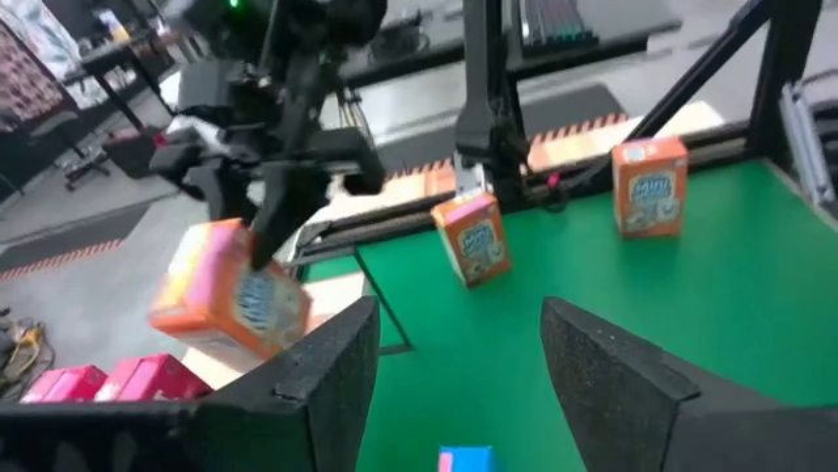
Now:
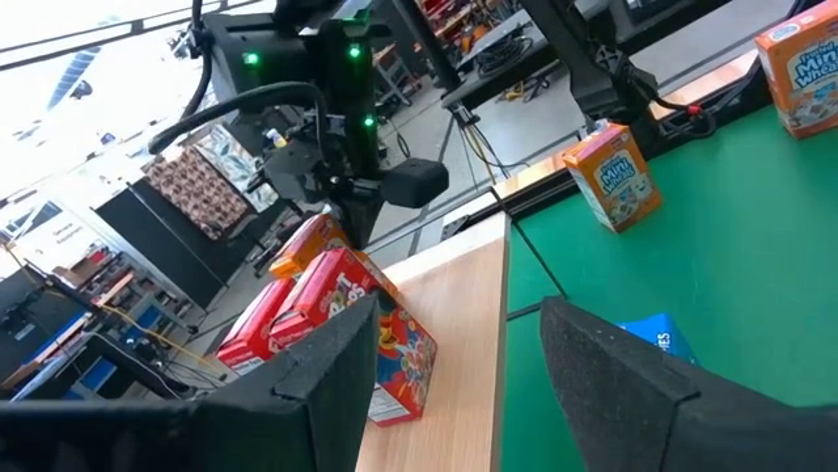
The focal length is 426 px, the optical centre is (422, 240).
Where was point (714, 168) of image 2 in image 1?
[558, 244]
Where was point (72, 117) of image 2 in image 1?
out of view
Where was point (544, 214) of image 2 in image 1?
[405, 242]
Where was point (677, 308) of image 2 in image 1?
[502, 386]
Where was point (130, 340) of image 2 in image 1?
out of view
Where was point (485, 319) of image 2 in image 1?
hidden
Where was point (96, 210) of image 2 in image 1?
out of view
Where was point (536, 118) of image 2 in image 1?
[420, 85]
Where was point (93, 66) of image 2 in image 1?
out of view
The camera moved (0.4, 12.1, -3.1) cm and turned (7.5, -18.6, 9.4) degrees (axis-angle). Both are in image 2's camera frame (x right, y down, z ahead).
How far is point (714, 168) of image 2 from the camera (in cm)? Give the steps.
Same point in image 1: (558, 244)
Lens distortion: small
With the camera's turn undone = (558, 244) rotated by (-7.5, 18.6, -9.4) degrees = (740, 267)
Shift in y = 267 - 168 = 99 px
Pixels from centre = 267 - 240 = 27 px
Depth = (focal length × move down - pixels from centre × move ahead) / shift = (426 × 12.1 - 27 × (-3.1)) / 99 = (5154.6 - (-83.7)) / 99 = 5238.3 / 99 = 52.9 cm
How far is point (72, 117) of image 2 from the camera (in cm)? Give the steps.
Same point in image 1: out of view, so can't triangulate
Depth by eye ≈ 440.6 cm
